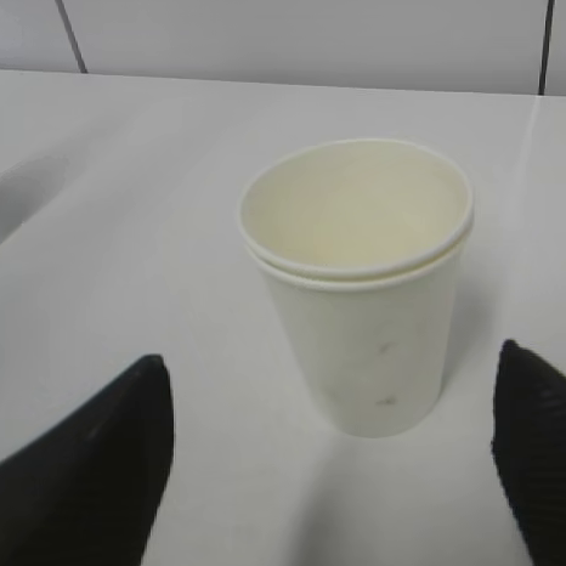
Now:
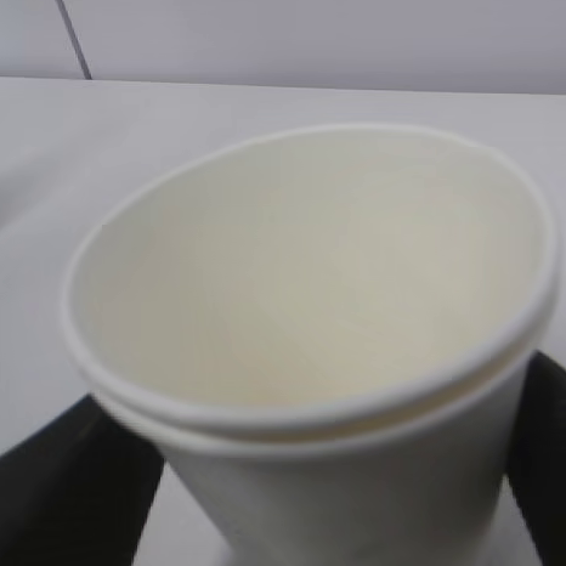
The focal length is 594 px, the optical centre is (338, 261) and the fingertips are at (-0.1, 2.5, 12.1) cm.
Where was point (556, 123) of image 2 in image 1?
[471, 113]
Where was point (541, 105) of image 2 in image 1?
[460, 99]
